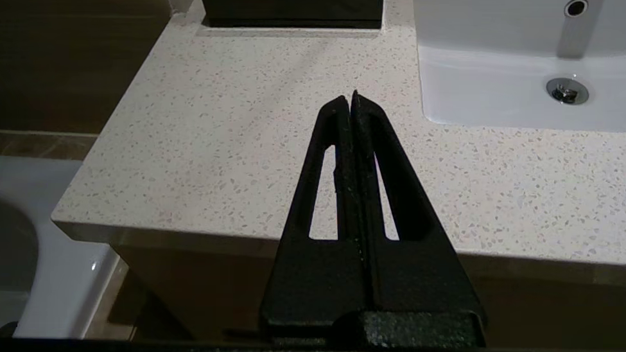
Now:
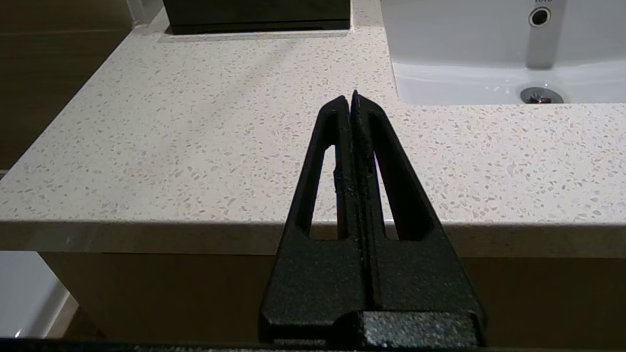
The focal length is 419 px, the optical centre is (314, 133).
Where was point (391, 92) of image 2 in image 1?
[417, 107]
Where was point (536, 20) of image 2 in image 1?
[572, 10]
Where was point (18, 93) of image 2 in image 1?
[64, 68]
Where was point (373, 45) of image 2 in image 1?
[402, 50]
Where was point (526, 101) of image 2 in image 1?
[550, 95]
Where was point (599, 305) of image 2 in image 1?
[589, 312]
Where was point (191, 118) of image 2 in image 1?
[231, 126]
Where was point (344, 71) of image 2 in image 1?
[373, 80]
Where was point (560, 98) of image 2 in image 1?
[587, 91]
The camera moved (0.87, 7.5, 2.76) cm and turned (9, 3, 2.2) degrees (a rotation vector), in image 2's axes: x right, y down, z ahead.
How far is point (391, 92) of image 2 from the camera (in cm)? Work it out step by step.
Match in image 1: (417, 107)
Lens distortion: small
With the camera's turn undone = (417, 107) rotated by (-9, -3, -2.2) degrees = (394, 169)
Parallax in y = 169 - 92 = 77 px
Pixels from centre = 169 - 133 = 36 px
Depth = (focal length × move down - pixels from centre × move ahead) / parallax = (419 × 7.5 - 36 × 2.76) / 77 = (3142.5 - 99.36) / 77 = 3043.14 / 77 = 39.5 cm
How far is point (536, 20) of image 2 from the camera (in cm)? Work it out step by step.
Match in image 1: (572, 10)
Lens distortion: small
With the camera's turn undone = (572, 10) rotated by (-9, -3, -2.2) degrees = (531, 73)
Parallax in y = 73 - 20 = 53 px
Pixels from centre = 73 - 133 = -60 px
Depth = (focal length × move down - pixels from centre × move ahead) / parallax = (419 × 7.5 - (-60) × 2.76) / 53 = (3142.5 - (-165.6)) / 53 = 3308.1 / 53 = 62.4 cm
